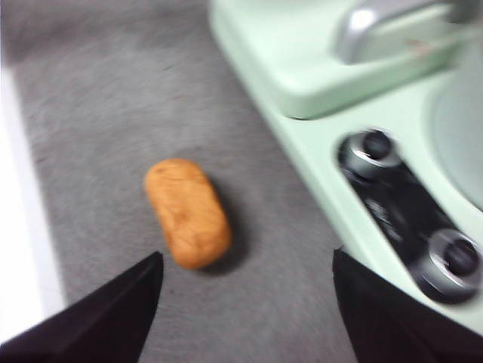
the chrome handle seen at 371,13 lateral side: right
lateral correction for the potato seen at 182,194: left
